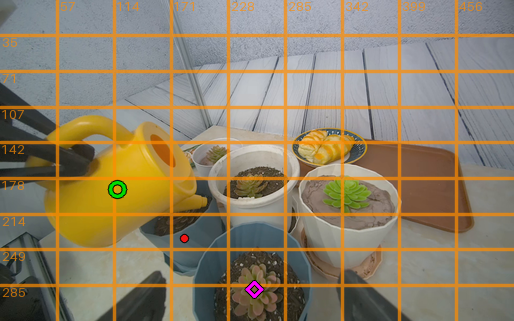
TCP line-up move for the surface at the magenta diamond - 1 millimeter to the right; 129 millimeters down.
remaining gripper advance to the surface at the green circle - 84 millimeters.
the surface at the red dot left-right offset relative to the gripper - 108 millimeters to the left.
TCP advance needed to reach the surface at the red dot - 141 millimeters.
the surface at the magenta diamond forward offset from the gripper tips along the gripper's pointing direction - 73 millimeters.
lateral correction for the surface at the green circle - 133 millimeters to the left.
